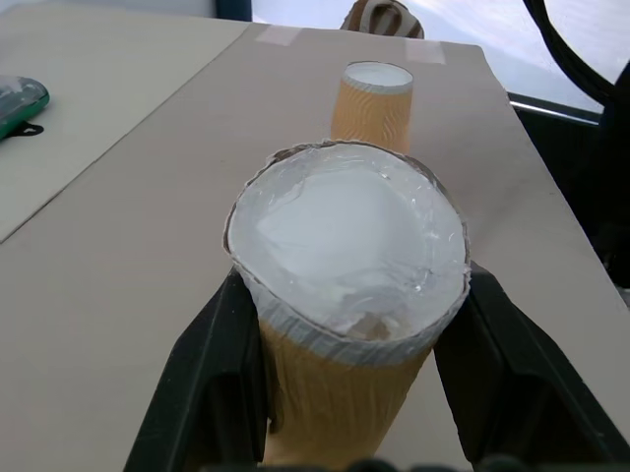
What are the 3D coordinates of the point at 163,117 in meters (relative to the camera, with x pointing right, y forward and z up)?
(-0.148, 0.380, 0.119)

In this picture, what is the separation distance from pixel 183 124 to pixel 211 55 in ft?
0.697

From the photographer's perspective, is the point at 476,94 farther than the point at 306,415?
Yes

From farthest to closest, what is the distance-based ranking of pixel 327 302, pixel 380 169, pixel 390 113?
pixel 390 113 > pixel 380 169 > pixel 327 302

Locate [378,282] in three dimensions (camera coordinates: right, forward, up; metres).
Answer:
(0.011, 0.066, -0.008)

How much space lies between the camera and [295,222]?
0.245ft

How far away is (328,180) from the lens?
82 mm

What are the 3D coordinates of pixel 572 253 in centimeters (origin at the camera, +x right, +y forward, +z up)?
(17.5, 25.9, -1.0)

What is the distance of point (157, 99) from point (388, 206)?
0.404m

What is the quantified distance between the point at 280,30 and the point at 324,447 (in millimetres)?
689

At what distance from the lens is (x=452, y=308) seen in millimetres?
67

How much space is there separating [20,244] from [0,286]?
3.6 centimetres

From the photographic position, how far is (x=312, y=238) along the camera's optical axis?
0.071 metres

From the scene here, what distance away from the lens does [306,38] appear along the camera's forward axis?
61.4cm

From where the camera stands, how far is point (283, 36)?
613mm

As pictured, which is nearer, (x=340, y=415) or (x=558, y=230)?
(x=340, y=415)

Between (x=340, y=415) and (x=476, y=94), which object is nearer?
(x=340, y=415)

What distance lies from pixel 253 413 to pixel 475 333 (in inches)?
1.55

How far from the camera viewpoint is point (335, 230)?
73 mm

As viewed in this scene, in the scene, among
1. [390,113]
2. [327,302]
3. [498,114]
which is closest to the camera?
[327,302]

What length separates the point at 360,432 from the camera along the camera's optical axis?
2.95 inches

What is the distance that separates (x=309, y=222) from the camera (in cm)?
7.4

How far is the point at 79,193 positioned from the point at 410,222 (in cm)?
28.3
